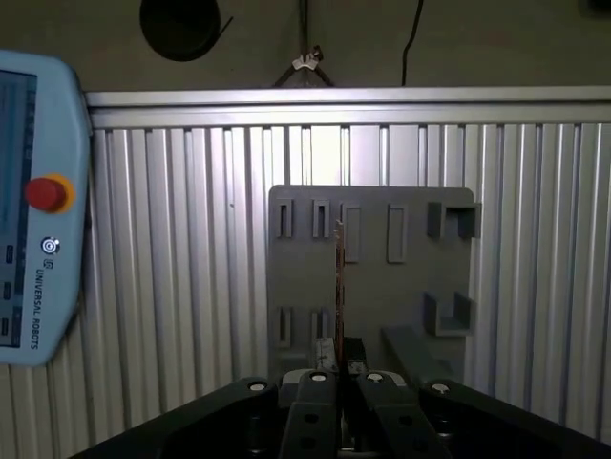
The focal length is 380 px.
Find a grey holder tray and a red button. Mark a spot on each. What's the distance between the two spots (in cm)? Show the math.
Grey holder tray: pixel (382, 288), depth ≈ 38.6 cm
Red button: pixel (45, 193), depth ≈ 33.0 cm
Difference across the image ≈ 32.2 cm
Depth difference = 38.6 − 33.0 = 5.6 cm
Total distance = √(difference across the image² + depth difference²) = √(32.2² + 5.6²) = 32.7 cm
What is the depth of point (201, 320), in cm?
39.4
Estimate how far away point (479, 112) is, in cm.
37.8
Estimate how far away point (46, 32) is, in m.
1.174
